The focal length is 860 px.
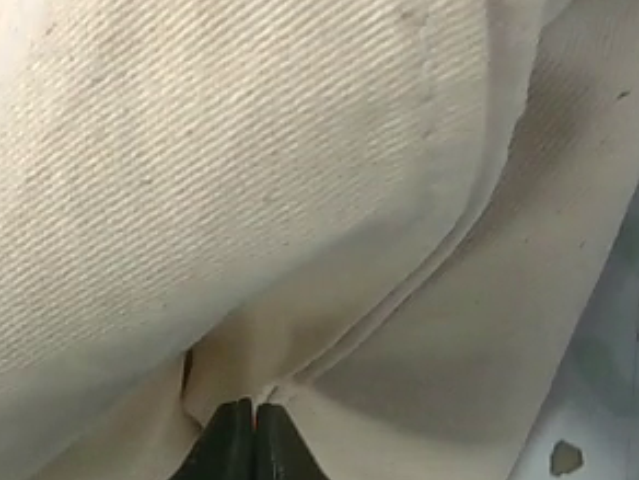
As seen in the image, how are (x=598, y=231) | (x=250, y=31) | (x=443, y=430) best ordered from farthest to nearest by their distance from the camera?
(x=443, y=430) → (x=598, y=231) → (x=250, y=31)

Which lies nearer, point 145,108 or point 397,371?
point 145,108

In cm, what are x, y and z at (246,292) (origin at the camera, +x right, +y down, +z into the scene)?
(-0.8, 0.6, 9.4)

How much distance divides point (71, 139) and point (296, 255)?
0.03 m

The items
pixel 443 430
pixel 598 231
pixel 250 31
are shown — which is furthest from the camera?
pixel 443 430

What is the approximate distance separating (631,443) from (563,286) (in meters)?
0.03

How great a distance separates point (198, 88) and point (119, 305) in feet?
0.09

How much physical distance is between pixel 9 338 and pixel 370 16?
53mm

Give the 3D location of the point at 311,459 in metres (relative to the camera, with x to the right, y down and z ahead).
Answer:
(-0.001, 0.029, 0.113)

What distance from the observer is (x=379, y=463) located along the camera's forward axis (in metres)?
0.16

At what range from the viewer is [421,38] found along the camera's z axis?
0.248ft

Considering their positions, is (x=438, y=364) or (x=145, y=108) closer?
(x=145, y=108)

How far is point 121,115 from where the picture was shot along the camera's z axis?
0.08 meters

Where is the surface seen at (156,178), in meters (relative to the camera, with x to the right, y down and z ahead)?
(-0.016, -0.006, 0.083)

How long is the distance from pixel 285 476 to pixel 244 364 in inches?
1.24

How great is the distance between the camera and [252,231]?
0.281 feet

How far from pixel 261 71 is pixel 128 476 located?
9.3 cm

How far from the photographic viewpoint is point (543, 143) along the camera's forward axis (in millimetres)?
117

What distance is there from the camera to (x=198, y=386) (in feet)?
0.46

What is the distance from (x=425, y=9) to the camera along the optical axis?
74mm

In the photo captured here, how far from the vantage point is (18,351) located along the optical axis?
9.5 centimetres

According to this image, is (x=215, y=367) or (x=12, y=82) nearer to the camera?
(x=12, y=82)

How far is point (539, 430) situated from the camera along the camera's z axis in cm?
16.0
